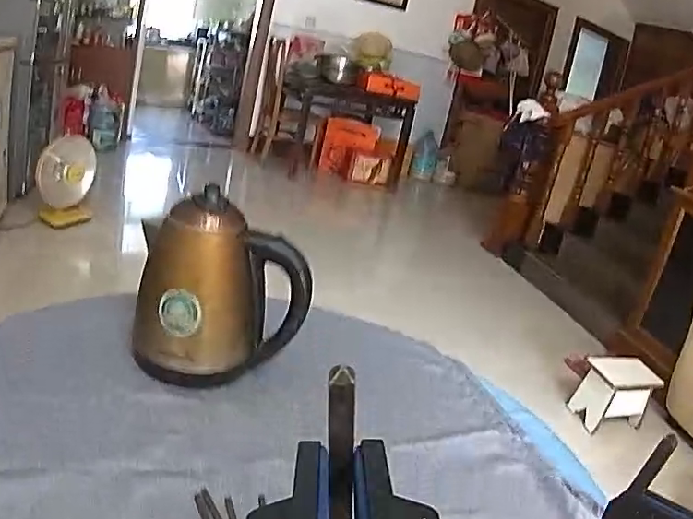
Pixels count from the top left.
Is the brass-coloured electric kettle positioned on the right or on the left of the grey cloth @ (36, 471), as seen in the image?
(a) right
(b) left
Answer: a
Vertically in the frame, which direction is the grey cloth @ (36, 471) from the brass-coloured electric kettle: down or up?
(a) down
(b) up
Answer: a
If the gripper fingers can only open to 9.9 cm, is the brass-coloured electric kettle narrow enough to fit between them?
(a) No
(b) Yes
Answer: a
